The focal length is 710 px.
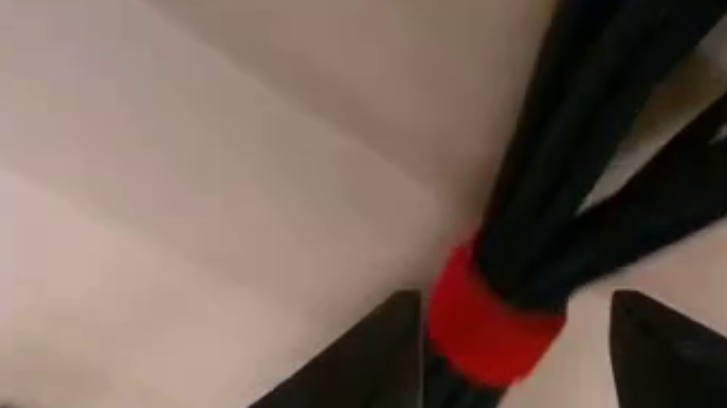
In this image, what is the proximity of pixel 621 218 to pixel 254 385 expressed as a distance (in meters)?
0.105

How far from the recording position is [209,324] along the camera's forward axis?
0.516ft

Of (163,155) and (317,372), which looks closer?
(317,372)

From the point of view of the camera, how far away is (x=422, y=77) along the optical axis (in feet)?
0.345

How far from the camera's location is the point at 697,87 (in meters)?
0.098

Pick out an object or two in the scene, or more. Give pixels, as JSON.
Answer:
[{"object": "red tie", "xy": [498, 317]}]

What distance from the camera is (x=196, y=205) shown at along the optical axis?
0.132 metres

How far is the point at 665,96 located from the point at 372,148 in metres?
0.047

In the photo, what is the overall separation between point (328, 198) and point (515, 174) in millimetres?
37

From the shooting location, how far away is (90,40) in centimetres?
11.2

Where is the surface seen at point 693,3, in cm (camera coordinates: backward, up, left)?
(-7.9, 2.4, -3.9)

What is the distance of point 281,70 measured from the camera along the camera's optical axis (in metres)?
0.109

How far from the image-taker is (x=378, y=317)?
0.094m

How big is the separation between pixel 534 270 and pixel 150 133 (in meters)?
0.067

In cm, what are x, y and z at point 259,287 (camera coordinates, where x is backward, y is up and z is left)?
(-14.6, -1.7, 2.0)

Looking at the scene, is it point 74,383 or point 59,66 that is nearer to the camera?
point 59,66

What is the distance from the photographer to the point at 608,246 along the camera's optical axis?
9.8cm

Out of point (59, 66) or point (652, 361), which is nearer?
point (652, 361)
